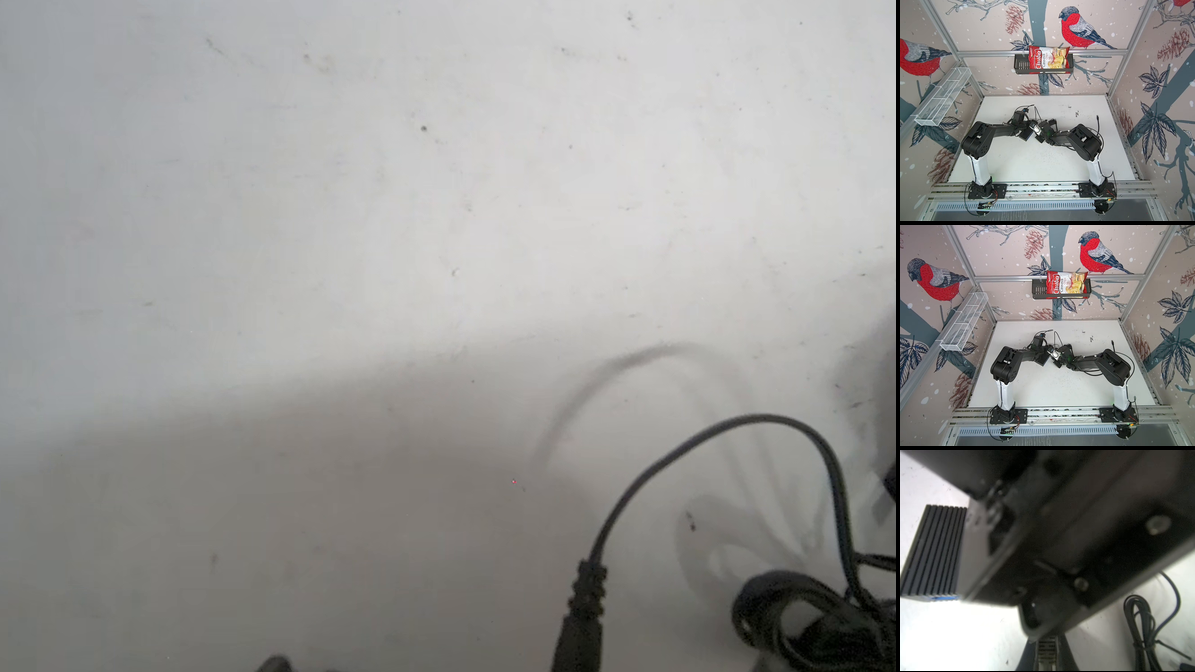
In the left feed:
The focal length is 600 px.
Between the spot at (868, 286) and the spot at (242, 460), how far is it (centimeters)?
~17 cm

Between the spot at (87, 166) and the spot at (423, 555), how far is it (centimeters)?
~9 cm

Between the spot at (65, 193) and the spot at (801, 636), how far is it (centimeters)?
~17 cm

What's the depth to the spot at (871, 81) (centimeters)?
~19 cm

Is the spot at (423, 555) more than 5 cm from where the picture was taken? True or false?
True

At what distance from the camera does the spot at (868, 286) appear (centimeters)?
~16 cm

